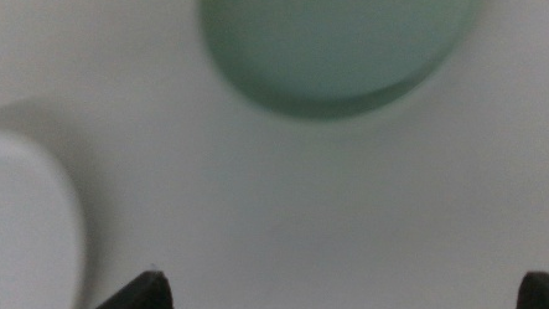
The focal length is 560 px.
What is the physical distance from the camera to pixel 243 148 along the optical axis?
0.37 meters

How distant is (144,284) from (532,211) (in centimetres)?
26.4

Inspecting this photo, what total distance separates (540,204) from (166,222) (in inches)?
9.10

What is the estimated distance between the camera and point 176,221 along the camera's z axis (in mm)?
372

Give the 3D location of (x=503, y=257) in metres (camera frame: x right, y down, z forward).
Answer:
(0.129, 0.058, 0.308)

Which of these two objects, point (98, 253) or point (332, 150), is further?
point (98, 253)

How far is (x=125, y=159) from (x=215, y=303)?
11.9 cm

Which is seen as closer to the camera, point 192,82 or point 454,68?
point 454,68

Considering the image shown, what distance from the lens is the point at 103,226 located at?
15.18 inches

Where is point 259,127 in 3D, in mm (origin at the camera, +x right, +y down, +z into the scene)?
(-10, -18, 372)

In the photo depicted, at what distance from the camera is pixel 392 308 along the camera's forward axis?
12.55 inches

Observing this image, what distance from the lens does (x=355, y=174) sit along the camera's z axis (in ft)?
1.13

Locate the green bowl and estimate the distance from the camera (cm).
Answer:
(343, 22), 37.0 cm

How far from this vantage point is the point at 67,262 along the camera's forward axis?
1.266ft

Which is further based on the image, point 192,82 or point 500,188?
point 192,82

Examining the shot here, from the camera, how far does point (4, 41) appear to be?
1.490ft

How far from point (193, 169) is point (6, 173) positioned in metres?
0.15

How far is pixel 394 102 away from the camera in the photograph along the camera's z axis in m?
0.35
